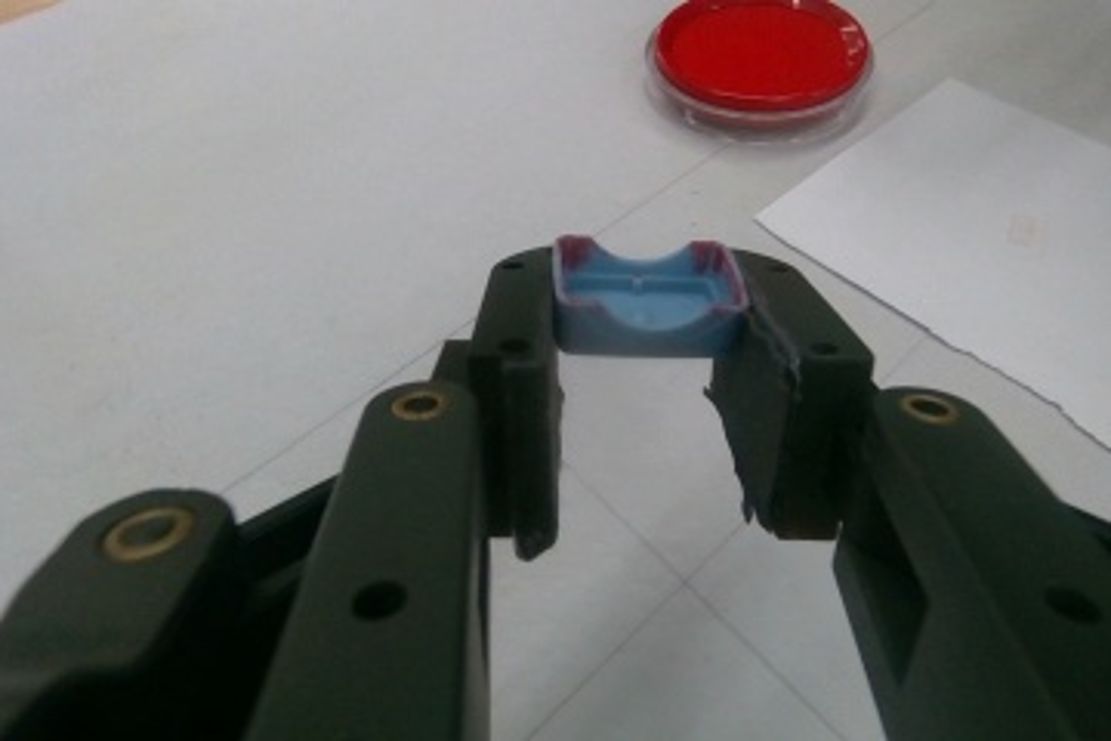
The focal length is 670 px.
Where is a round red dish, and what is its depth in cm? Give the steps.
Location: (766, 57)
Edges: (655, 61), (868, 61)
Size in pixels = 868 − 655 = 213 px
Real size ≈ 7.3 cm
Distance from the camera = focal length × real size ÷ size in pixels = 670 × 7.3 ÷ 213 = 23.0 cm
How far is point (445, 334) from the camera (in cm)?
18.8
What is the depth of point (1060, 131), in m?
0.225
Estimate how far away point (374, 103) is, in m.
0.254
